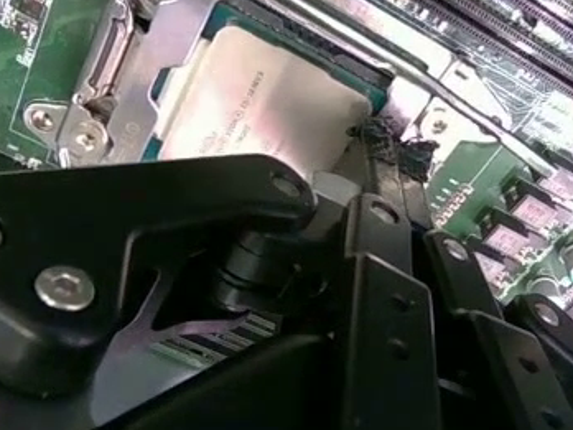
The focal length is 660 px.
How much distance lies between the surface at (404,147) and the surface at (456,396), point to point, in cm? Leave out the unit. 8
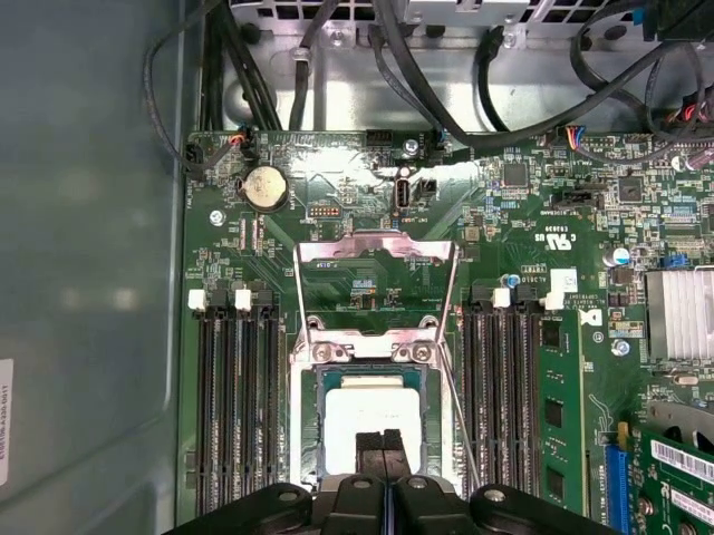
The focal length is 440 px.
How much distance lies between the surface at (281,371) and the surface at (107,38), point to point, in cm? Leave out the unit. 15
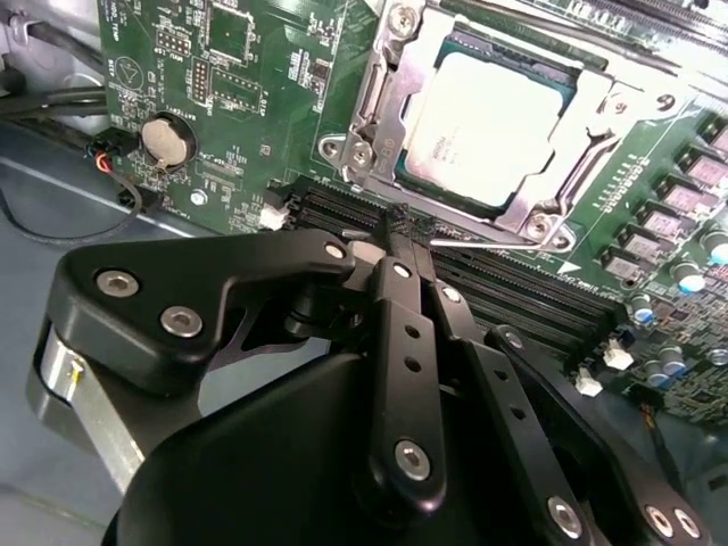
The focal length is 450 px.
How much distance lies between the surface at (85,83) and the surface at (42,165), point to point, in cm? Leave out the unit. 5
